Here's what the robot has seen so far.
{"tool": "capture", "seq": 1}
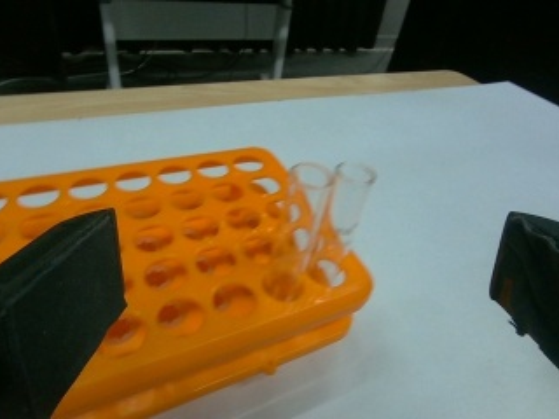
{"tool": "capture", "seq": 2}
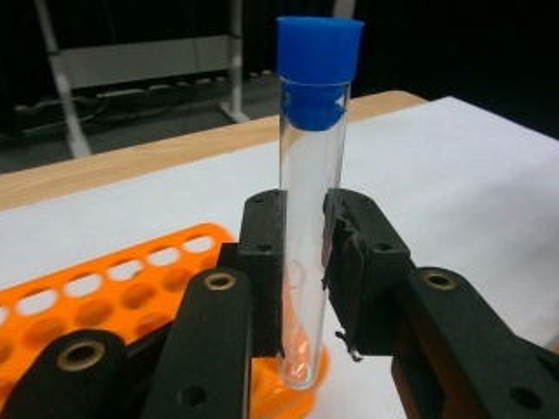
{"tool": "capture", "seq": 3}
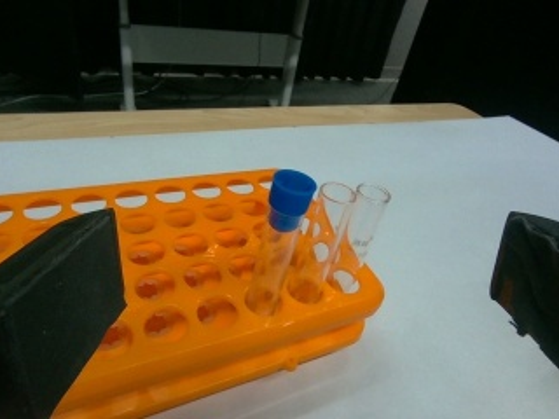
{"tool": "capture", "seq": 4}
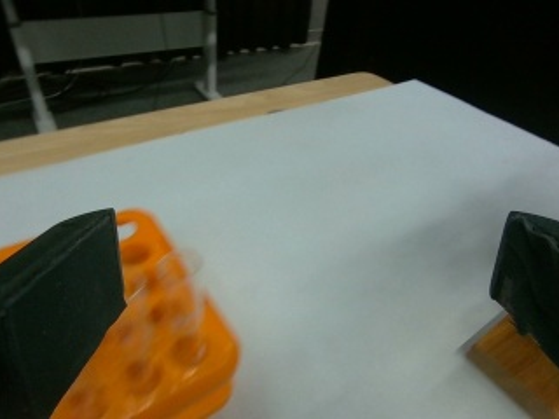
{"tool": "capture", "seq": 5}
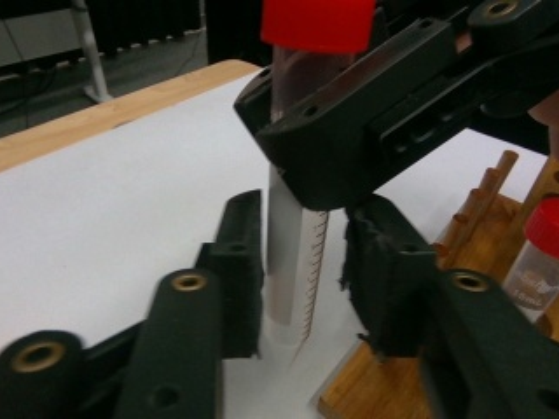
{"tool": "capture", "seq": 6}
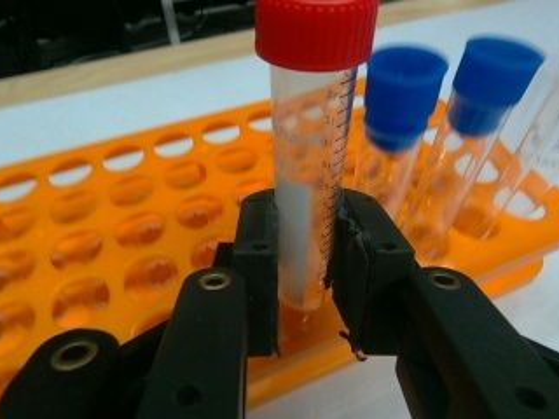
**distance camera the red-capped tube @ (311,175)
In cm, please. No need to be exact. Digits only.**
7

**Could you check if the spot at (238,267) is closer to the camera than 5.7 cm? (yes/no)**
No.

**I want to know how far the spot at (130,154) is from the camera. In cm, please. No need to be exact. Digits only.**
17

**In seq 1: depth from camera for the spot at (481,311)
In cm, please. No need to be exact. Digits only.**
23

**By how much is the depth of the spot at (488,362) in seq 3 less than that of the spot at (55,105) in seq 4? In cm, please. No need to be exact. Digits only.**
141

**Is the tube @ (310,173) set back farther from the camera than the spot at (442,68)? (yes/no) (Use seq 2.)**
No.

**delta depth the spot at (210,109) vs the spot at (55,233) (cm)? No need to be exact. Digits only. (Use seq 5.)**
16

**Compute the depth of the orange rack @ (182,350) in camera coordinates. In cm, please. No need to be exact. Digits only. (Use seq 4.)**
17

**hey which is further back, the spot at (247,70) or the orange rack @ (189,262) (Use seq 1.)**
spot at (247,70)

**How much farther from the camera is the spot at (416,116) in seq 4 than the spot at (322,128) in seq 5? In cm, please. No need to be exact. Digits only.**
44

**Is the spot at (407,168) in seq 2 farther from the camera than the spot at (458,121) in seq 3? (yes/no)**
No.

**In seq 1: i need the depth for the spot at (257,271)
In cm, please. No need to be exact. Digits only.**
17

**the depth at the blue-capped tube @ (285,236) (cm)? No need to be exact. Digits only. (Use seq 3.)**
15

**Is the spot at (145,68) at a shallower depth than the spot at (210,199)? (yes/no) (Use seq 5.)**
No.

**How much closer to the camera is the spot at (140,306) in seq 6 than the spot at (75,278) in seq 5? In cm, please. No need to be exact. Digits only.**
13

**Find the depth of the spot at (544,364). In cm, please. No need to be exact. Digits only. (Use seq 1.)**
21

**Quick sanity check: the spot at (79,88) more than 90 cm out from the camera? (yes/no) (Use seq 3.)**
Yes.

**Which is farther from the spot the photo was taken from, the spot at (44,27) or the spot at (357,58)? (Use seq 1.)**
spot at (357,58)

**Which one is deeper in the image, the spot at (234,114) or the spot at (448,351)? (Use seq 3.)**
spot at (234,114)

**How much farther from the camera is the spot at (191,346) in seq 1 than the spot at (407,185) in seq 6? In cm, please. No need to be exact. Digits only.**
4

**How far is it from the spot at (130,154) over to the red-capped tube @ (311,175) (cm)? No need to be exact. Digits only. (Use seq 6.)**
13

